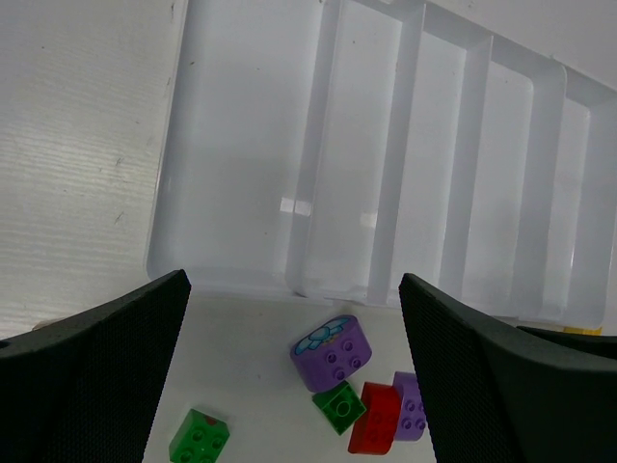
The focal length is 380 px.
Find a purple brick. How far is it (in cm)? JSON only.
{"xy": [335, 351], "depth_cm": 28.7}
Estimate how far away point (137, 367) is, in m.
0.108
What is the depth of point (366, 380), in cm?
34.3
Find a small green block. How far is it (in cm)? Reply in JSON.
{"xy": [341, 405], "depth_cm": 31.2}
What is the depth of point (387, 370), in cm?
35.1
